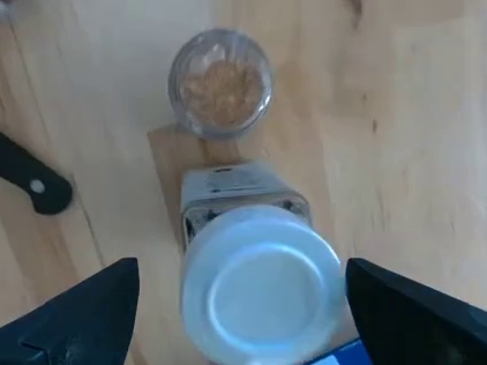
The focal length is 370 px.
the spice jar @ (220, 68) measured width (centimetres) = 3.8
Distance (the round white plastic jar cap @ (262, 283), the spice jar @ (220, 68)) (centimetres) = 7.6
